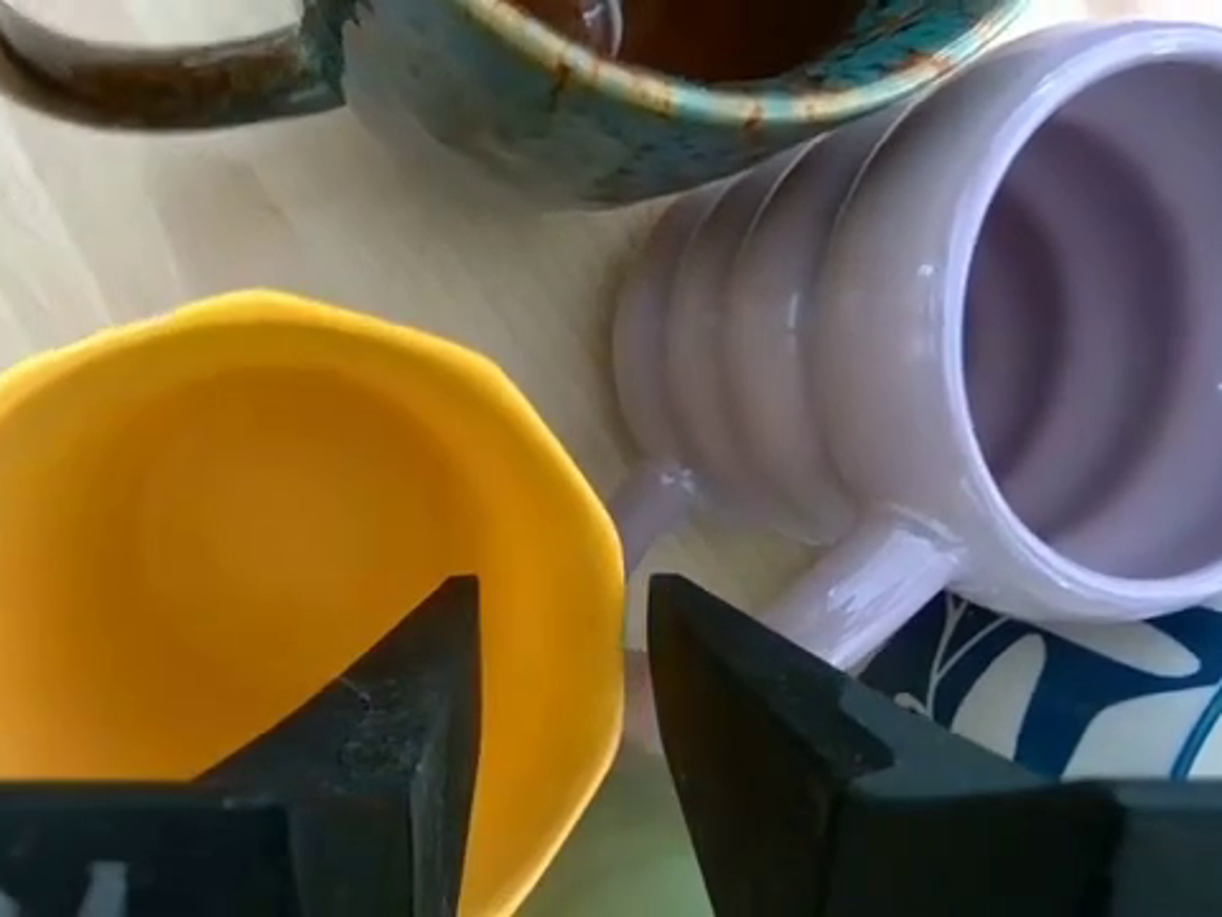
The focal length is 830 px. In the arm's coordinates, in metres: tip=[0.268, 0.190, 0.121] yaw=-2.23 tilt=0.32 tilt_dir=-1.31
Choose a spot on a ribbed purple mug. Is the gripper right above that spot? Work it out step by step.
Ribbed purple mug: at (1065, 304)
Where the gripper would land: (574, 608)
Offset right in the image ≈ 0.105 m
Offset up in the image ≈ 0.044 m
Image right, in the arm's axes = (cos(yaw), sin(yaw)) = (cos(-2.23), sin(-2.23)) = (-0.612, -0.790)
Image up, in the arm's axes = (-sin(yaw), cos(yaw)) = (0.790, -0.612)
Move = offset right × image right + offset up × image up = 0.105 × (-0.612, -0.790) + 0.044 × (0.790, -0.612) = (-0.029, -0.110) m
Goal = tip + move = (0.268, 0.190) + (-0.029, -0.110) = (0.239, 0.080) m
Length of the move = √((-0.029)² + (-0.110)²) = 0.114 m
Lined up (within 0.02 m)? 0.114 ≥ 0.02, so no
